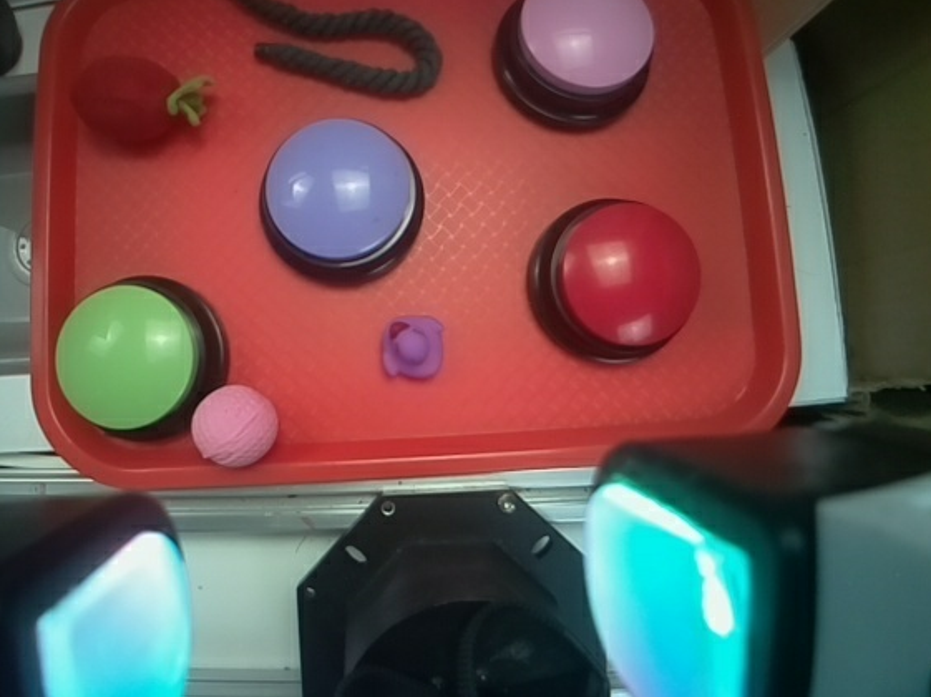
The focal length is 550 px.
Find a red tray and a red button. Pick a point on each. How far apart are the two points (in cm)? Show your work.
Red tray: pixel (424, 453), depth ~ 27.6 cm
Red button: pixel (618, 274), depth ~ 25.7 cm
Gap across the image ~ 12.7 cm
Depth gap = 27.6 - 25.7 = 1.9 cm
Straight-line distance = sqrt(gap across the image**2 + depth gap**2) = sqrt(12.7**2 + 1.9**2) = 12.8 cm
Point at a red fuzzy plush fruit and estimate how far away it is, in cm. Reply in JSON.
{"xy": [130, 98], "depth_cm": 26.4}
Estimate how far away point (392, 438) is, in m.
0.284
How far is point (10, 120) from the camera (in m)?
0.306
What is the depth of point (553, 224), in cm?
28.2
